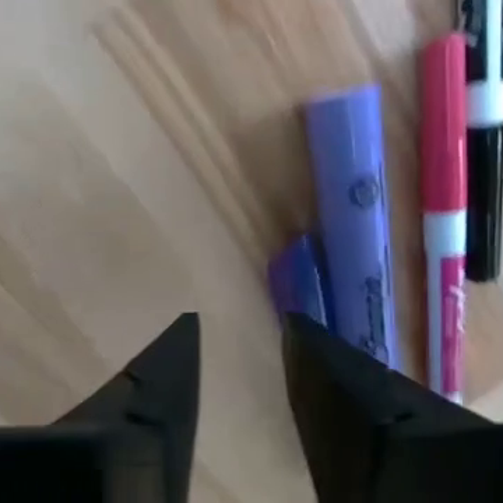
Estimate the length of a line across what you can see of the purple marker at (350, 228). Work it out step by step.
Physical size ≈ 1.7 cm
Opposite edges: (322, 231), (387, 226)
Size in the image = √((387 − 322)² + (231 − 226)²) = 65 px
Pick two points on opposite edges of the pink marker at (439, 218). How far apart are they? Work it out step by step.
Physical size ≈ 1.1 cm
Opposite edges: (424, 218), (465, 218)
Size in the image = 465 − 424 = 41 px
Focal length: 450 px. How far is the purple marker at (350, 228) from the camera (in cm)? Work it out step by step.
Depth = focal length × physical size / size in the image = 450 × 1.7 / 65 = 11.8 cm
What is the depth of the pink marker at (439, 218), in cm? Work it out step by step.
Depth = focal length × physical size / size in the image = 450 × 1.1 / 41 = 12.1 cm
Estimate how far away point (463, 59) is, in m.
0.117
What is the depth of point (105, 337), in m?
0.132
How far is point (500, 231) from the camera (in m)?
0.134
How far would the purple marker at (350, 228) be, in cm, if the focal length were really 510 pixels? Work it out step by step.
Depth = focal length × physical size / size in the image = 510 × 1.7 / 65 = 13.3 cm
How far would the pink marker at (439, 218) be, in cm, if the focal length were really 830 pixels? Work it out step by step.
Depth = focal length × physical size / size in the image = 830 × 1.1 / 41 = 22.3 cm
